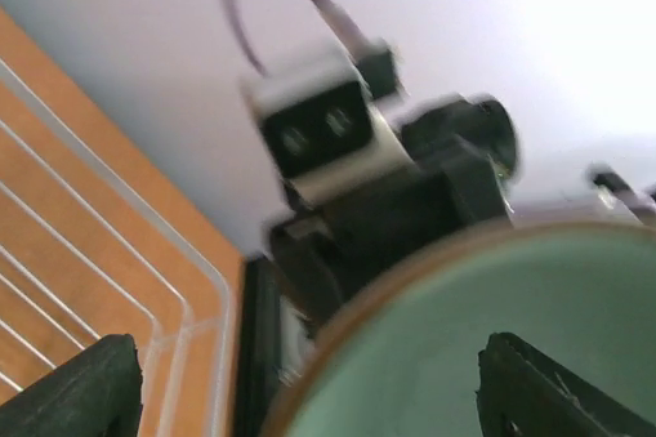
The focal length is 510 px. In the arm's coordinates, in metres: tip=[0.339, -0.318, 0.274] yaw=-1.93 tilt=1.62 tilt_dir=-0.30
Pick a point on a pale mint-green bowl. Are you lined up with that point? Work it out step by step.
Pale mint-green bowl: at (611, 298)
Where the gripper would land if it went straight down: below the image
Offset right in the image ≈ 0.037 m
Offset up in the image ≈ 0.016 m
Image right, in the arm's axes = (cos(yaw), sin(yaw)) = (cos(-1.93), sin(-1.93)) = (-0.352, -0.936)
Image up, in the arm's axes = (-sin(yaw), cos(yaw)) = (0.936, -0.352)
Move = offset right · image right + offset up · image up = 0.037 · (-0.352, -0.936) + 0.016 · (0.936, -0.352) = (0.002, -0.040) m
New position = tip + move = (0.339, -0.318) + (0.002, -0.040) = (0.341, -0.358) m
Distance to move = √(0.002² + (-0.040)²) = 0.040 m
Lined up (within 0.02 m)? 0.040 ≥ 0.02, so no
